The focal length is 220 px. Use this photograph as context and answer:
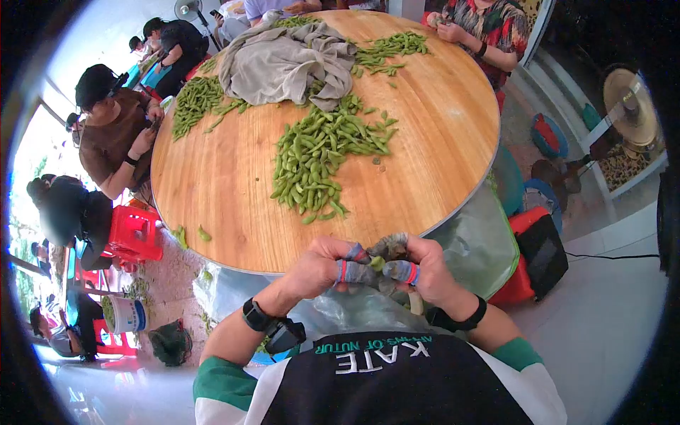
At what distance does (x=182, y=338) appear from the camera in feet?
3.063

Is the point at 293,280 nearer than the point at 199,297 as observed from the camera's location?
Yes

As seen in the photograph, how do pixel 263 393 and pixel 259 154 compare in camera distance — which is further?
pixel 259 154

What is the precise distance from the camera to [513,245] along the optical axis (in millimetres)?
368

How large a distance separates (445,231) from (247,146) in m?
0.464

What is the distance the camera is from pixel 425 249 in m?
0.261

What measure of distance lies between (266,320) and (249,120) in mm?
449

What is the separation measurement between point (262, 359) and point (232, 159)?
41.2 cm

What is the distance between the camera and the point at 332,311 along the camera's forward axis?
372mm

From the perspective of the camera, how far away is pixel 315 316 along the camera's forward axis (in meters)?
0.373

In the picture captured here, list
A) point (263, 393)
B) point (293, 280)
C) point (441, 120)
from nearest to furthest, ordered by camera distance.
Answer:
point (263, 393) → point (293, 280) → point (441, 120)

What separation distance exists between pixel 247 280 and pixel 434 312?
371 mm

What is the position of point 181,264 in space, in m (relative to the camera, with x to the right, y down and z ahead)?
(-1.033, 0.278, 1.097)

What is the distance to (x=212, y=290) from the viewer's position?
40.2 cm

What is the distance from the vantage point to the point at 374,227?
1.195ft

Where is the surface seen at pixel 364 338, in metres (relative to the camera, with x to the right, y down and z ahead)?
(0.031, 0.159, 0.265)

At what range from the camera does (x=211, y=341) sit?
0.250 meters

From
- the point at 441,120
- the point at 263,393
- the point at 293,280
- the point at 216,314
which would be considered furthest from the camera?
the point at 441,120

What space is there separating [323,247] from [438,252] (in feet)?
0.482

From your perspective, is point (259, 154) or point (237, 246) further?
point (259, 154)

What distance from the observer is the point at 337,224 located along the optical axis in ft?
1.222

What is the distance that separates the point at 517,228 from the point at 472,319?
46.5cm

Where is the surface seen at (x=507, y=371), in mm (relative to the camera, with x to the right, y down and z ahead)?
(179, 163, 139)
